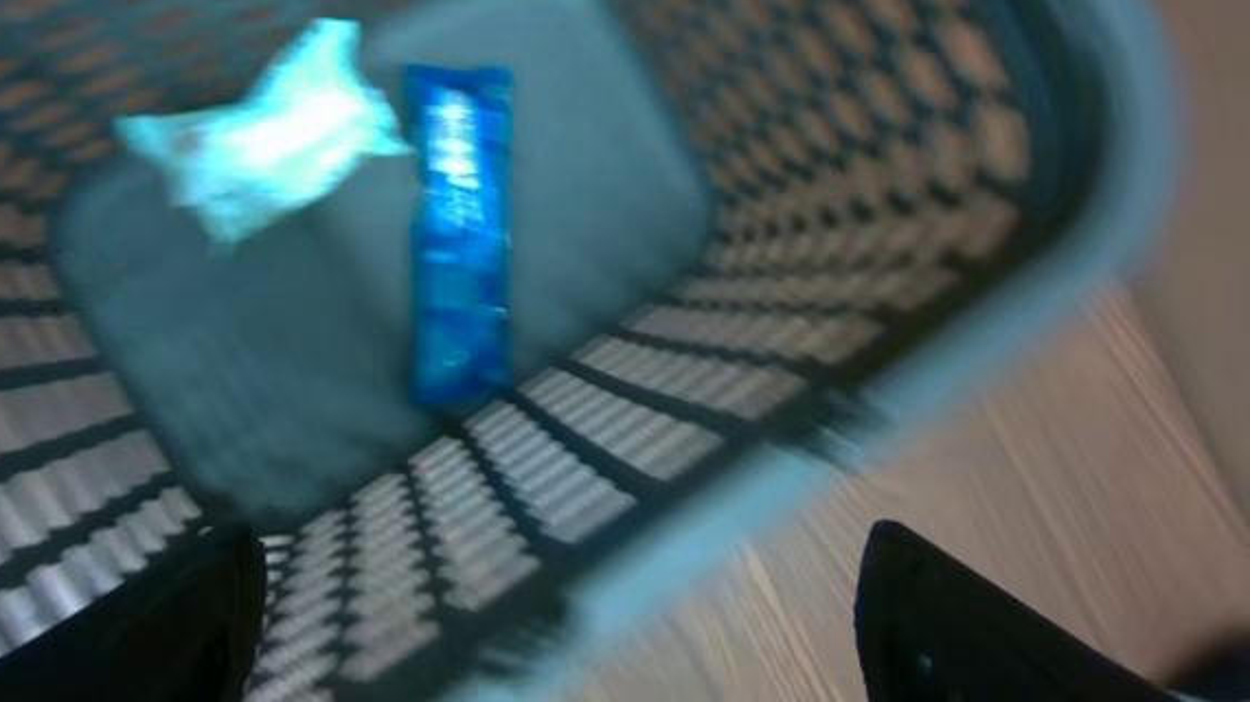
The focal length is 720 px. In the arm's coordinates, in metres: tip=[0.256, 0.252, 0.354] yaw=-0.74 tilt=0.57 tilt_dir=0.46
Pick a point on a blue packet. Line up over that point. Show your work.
Blue packet: pixel (457, 99)
Going straight down, the gripper lands at: (418, 405)
Error right in the picture ≈ 0.016 m
Error up in the picture ≈ 0.176 m
Picture right, in the arm's axes = (cos(yaw), sin(yaw)) = (cos(-0.74), sin(-0.74)) = (0.738, -0.674)
Picture up, in the arm's axes = (-sin(yaw), cos(yaw)) = (0.674, 0.738)
Move = error right · picture right + error up · picture up = 0.016 · (0.738, -0.674) + 0.176 · (0.674, 0.738) = (0.130, 0.119) m
Target = tip + move = (0.256, 0.252) + (0.130, 0.119) = (0.386, 0.371) m
Distance to move = √(0.130² + 0.119²) = 0.176 m
Already lined up (within 0.02 m)? 0.176 ≥ 0.02, so no
